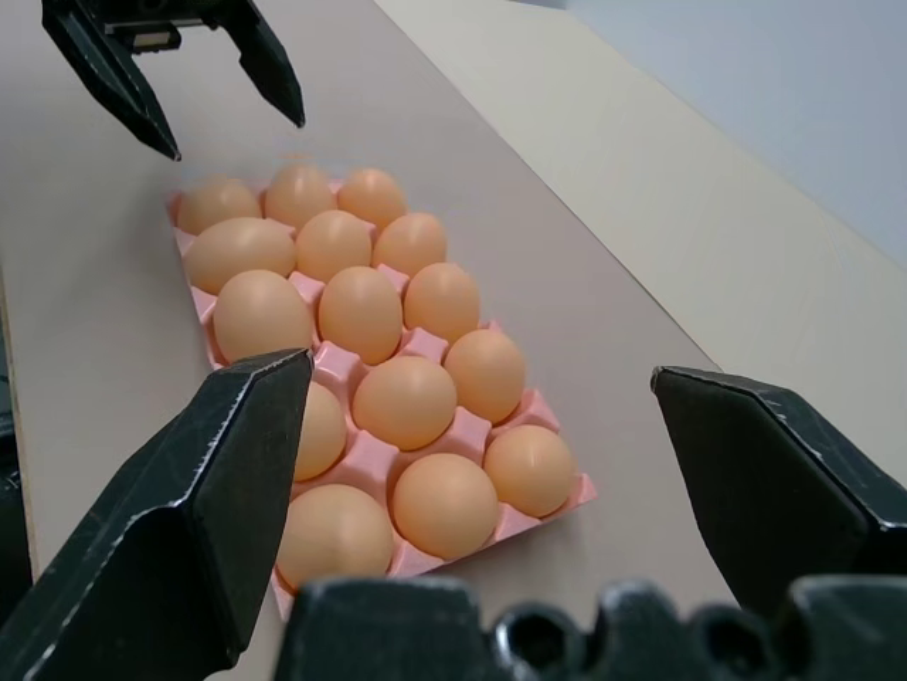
Could you tell me the width of the smooth tan egg near (404, 403)? Answer in a sentence.

My estimate is 4.0 cm.

